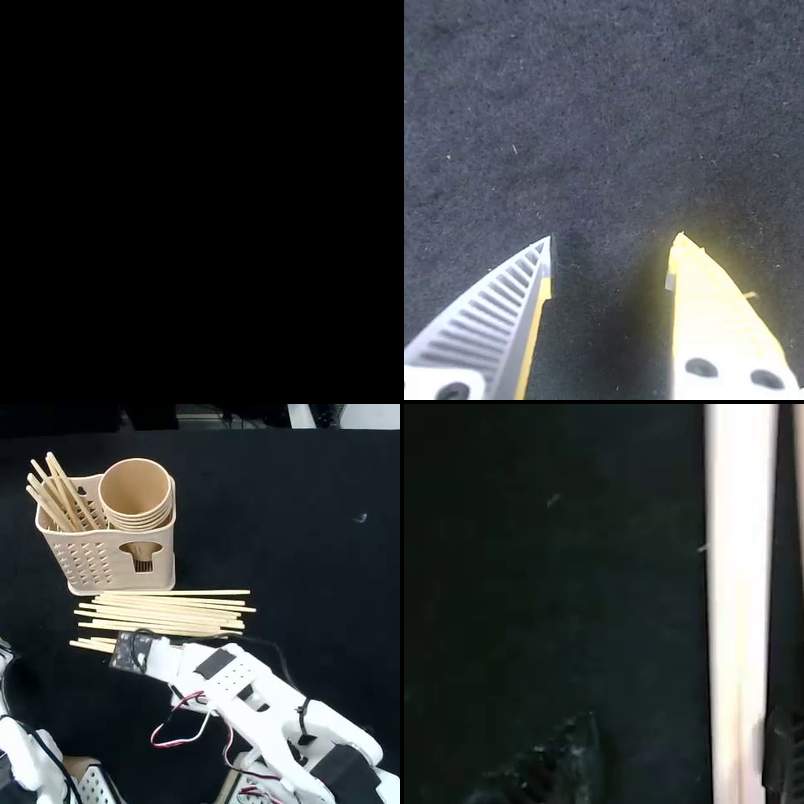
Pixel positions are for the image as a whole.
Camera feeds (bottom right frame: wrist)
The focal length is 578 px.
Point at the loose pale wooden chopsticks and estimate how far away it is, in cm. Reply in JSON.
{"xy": [741, 611], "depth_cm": 11.6}
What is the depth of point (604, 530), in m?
0.11
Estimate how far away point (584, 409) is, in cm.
10.3
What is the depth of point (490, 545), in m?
0.11
